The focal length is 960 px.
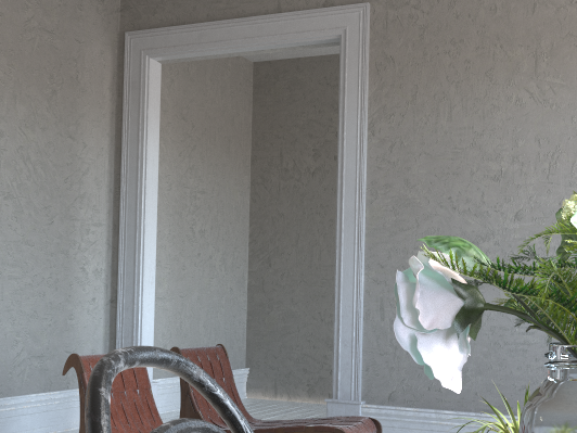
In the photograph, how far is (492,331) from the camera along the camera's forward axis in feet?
19.9

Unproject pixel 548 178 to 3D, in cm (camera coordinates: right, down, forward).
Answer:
(159, -23, 603)

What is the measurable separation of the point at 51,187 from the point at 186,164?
74.7 inches

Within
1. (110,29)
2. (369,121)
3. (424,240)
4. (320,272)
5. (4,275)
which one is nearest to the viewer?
(424,240)

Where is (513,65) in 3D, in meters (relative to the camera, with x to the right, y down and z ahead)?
(1.40, -0.94, 6.18)

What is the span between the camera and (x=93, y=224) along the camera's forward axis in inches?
278

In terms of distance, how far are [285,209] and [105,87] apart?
2.63 meters

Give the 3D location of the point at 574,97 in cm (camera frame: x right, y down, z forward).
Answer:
(173, -72, 602)

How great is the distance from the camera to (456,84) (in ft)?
20.7

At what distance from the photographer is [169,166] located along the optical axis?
8.08 m

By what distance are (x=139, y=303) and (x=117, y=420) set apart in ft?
9.95

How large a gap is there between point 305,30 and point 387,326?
211 cm

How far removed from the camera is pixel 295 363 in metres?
9.12

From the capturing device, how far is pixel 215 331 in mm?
8778

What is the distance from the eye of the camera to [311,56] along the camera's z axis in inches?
368

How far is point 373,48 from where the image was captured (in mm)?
6569

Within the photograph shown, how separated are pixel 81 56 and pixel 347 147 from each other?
2.06 metres

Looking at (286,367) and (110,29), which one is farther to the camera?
(286,367)

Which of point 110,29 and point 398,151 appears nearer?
point 398,151

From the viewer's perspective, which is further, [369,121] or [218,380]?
[369,121]

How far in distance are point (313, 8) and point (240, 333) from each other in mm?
3621

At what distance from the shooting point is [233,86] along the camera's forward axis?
30.2 ft

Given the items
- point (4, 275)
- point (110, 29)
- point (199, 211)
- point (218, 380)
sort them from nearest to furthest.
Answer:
point (218, 380) → point (4, 275) → point (110, 29) → point (199, 211)
